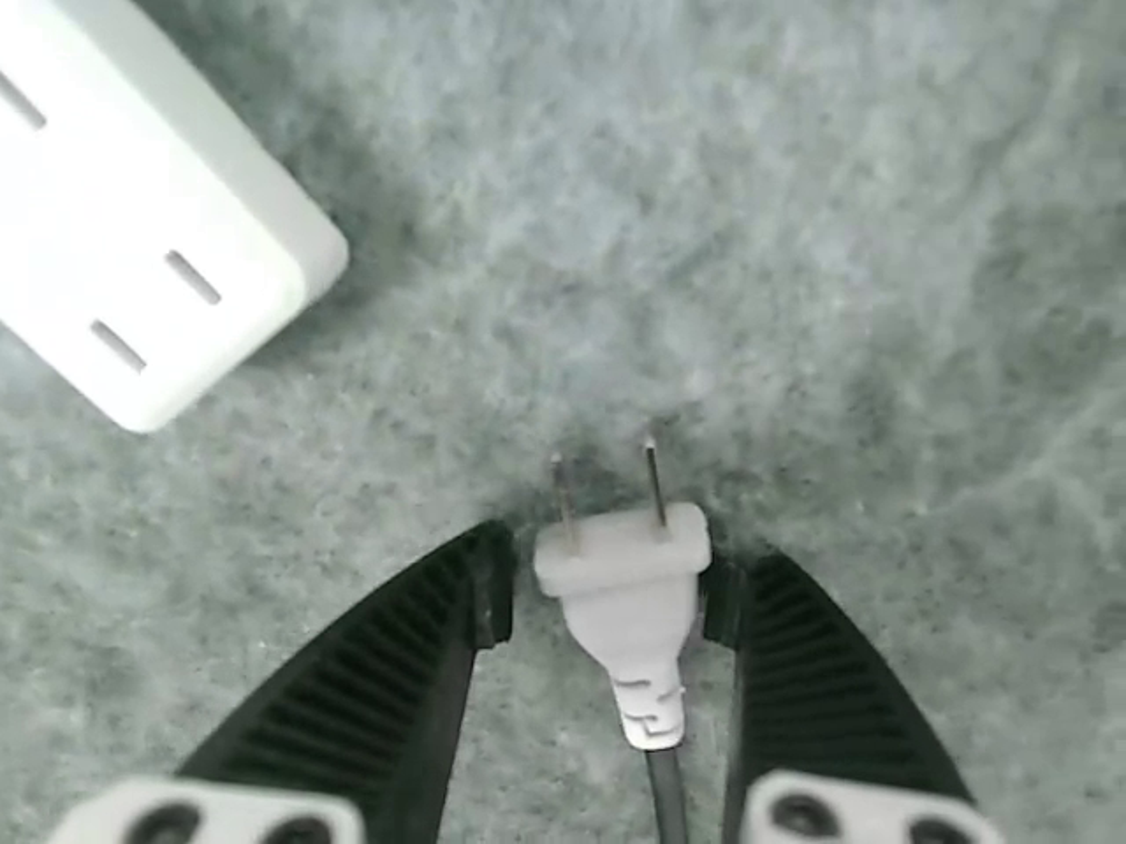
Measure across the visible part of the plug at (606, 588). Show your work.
True span ≈ 2.4 cm
Edges: (537, 578), (696, 602)
Span in the image = √((696 − 537)² + (602 − 578)²) = 161 px
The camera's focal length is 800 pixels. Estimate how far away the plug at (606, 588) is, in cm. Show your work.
Depth = focal length × true span ÷ span in the image = 800 × 2.4 ÷ 161 = 11.9 cm
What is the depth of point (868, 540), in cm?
12.1
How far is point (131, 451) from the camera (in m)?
0.117
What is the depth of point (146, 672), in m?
0.133
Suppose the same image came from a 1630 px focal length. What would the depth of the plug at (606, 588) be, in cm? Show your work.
Depth = focal length × true span ÷ span in the image = 1630 × 2.4 ÷ 161 = 24.3 cm
